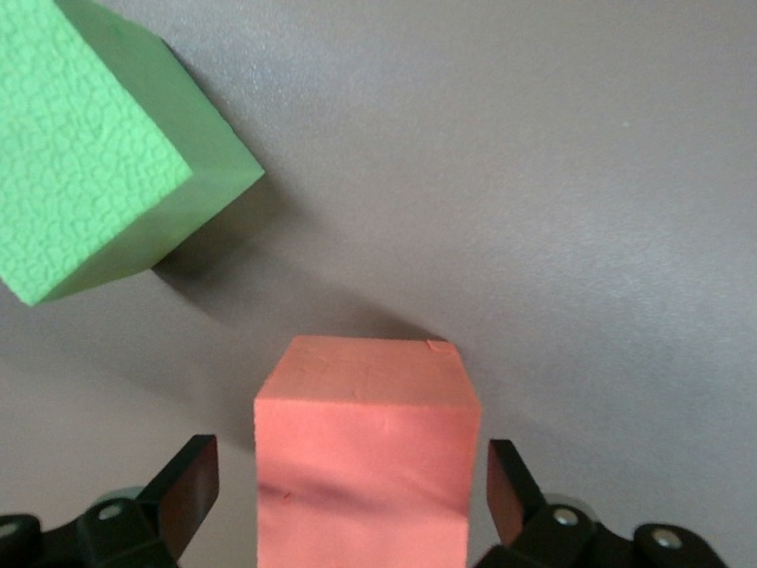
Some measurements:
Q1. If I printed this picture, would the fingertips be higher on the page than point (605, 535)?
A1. Yes.

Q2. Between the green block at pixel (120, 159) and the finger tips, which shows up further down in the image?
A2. The finger tips.

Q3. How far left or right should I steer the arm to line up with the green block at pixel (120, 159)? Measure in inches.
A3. 2.1 inches to the left.

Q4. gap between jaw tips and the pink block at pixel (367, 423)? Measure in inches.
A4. 1.9 inches.

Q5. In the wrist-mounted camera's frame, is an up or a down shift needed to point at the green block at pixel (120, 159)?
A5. Up.

